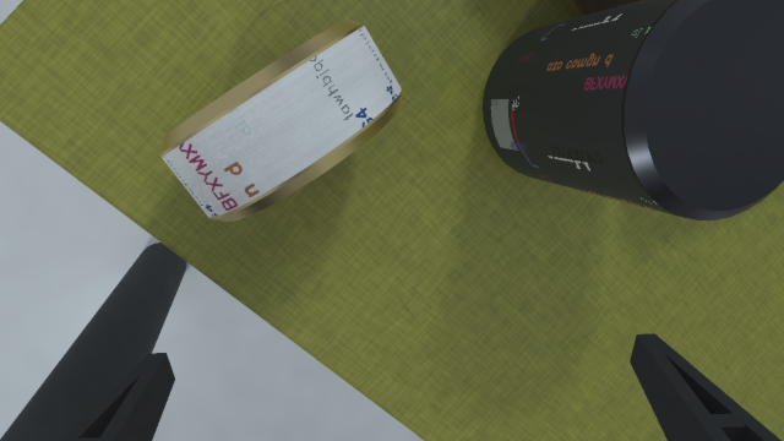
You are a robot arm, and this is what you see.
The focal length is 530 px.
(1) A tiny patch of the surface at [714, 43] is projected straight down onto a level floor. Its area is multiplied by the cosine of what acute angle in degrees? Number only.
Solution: 0
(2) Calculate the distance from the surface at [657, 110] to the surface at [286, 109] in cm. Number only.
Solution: 11
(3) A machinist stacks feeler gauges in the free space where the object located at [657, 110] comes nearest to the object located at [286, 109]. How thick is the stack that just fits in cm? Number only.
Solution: 5
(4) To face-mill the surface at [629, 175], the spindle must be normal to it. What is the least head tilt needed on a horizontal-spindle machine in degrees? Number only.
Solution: 1
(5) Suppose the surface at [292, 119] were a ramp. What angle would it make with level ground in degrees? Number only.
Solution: 1
